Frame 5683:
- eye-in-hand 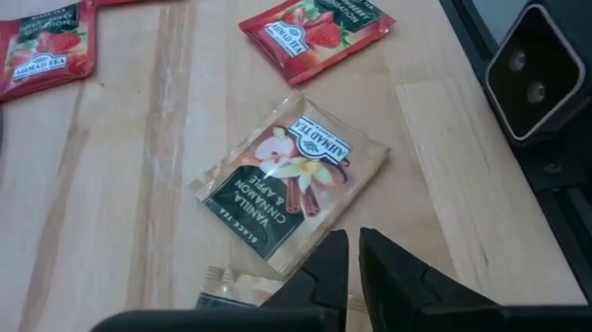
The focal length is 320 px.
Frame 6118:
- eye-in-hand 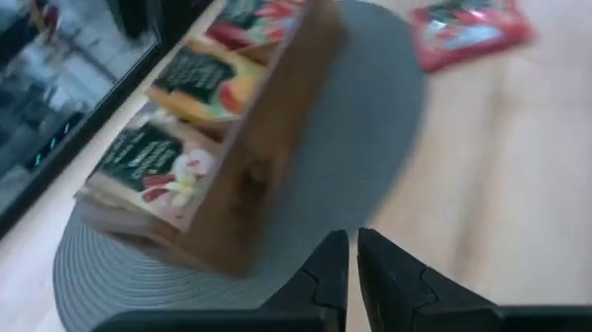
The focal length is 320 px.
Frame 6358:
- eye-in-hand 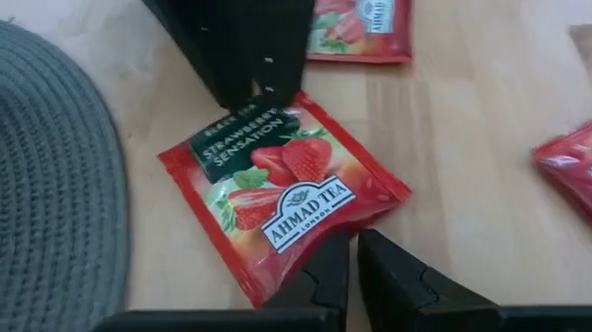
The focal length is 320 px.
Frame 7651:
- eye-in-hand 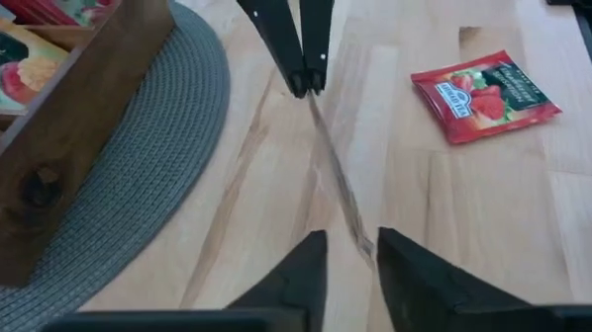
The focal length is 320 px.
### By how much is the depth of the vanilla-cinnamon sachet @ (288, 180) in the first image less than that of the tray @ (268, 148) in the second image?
6.4 cm.

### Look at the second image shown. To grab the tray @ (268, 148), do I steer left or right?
Left.

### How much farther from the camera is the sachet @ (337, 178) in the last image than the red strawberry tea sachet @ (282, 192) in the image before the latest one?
8.1 cm.

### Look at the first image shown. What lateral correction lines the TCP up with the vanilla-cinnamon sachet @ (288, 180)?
Left 2.4 cm.

